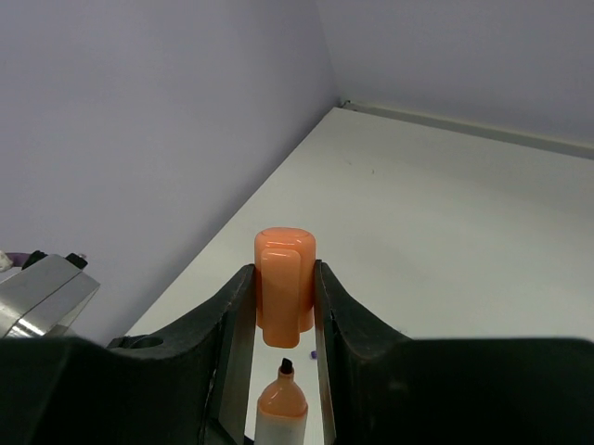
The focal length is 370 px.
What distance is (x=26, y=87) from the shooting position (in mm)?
403

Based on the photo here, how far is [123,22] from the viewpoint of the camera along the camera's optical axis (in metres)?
0.451

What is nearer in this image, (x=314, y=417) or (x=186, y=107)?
(x=314, y=417)

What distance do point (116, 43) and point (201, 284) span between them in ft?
1.175

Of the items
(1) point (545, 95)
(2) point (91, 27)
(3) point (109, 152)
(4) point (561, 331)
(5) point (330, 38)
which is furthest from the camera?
(5) point (330, 38)

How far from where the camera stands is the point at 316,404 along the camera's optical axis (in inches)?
16.80

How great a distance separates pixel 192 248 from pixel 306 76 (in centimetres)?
39.7

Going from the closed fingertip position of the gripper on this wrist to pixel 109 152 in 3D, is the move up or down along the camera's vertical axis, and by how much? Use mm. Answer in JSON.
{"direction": "up", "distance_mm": 118}

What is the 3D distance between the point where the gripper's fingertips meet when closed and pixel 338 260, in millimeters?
397

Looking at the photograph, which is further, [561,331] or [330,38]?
[330,38]

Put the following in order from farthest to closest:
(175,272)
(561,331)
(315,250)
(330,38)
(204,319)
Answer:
(330,38), (175,272), (561,331), (315,250), (204,319)

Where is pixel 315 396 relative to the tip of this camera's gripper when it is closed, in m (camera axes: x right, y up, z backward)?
(0.024, -0.184, -0.283)

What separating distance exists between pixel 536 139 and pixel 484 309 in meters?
0.313

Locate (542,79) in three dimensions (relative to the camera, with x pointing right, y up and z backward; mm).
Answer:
(346, 208, -515)

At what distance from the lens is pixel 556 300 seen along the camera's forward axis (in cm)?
41.4

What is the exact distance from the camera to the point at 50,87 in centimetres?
41.9

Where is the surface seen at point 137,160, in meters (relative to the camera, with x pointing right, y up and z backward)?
(-0.232, 0.093, -0.525)

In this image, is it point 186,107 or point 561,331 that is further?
point 186,107

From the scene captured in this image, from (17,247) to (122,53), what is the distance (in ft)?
0.908

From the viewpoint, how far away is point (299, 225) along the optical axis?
23.76 inches

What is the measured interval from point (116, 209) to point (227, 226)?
18.8 cm

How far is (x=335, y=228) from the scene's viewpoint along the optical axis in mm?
577

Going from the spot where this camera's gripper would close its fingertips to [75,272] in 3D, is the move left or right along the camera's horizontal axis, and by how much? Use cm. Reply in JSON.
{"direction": "left", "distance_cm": 8.3}

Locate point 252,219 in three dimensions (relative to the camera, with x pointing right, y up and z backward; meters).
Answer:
(-0.081, 0.010, -0.646)

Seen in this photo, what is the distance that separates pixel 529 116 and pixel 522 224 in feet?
0.650

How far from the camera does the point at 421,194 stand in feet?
1.859

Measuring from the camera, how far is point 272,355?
18.88 inches
